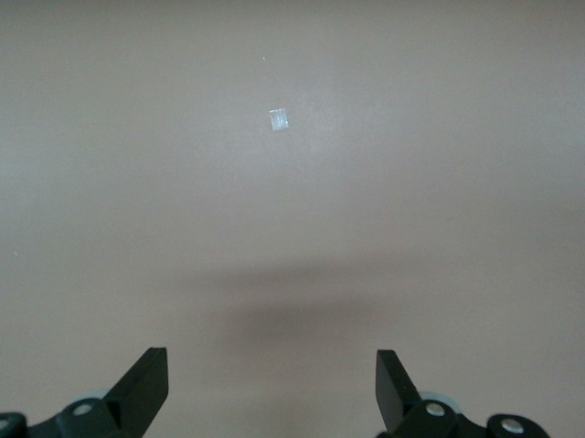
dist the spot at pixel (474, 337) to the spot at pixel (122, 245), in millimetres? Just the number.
584
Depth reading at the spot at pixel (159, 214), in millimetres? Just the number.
549
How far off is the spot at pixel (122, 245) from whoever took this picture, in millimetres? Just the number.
556
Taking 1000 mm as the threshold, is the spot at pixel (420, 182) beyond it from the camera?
no
